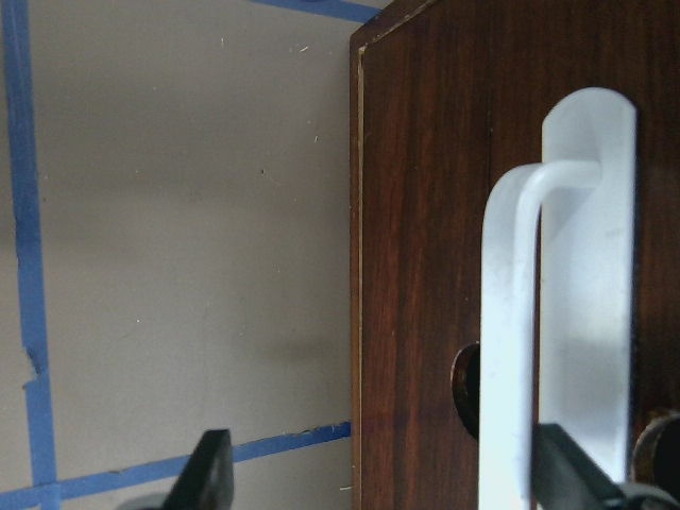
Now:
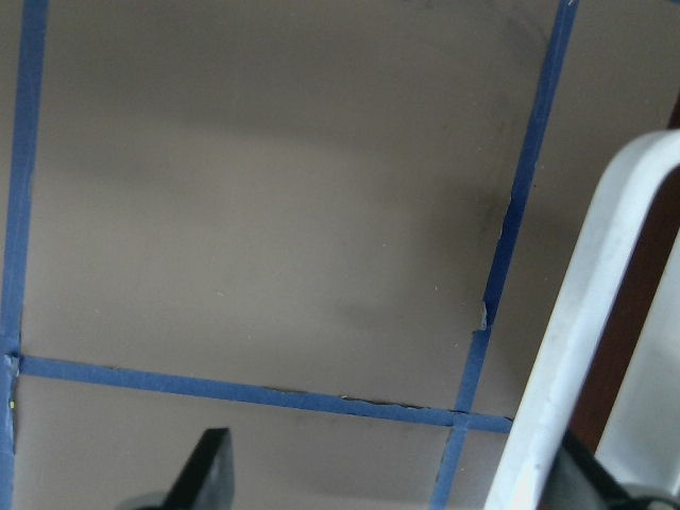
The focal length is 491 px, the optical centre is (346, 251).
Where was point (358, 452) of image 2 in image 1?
out of view
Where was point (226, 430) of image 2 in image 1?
on the gripper
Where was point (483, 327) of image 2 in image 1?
[37, 377]
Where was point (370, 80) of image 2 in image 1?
out of view
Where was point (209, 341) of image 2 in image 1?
out of view
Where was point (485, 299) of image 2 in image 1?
[26, 343]
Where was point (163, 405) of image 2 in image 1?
out of view
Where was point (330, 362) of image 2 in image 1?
out of view
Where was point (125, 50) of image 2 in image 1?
out of view
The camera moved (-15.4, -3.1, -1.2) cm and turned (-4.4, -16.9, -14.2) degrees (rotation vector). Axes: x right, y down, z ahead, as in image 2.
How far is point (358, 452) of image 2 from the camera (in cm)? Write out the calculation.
Match in image 1: out of view, so can't triangulate
Depth by eye: about 27.7 cm
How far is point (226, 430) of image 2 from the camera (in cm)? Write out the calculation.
Match in image 1: it moves with the camera, so can't triangulate
Depth by eye: about 14.2 cm
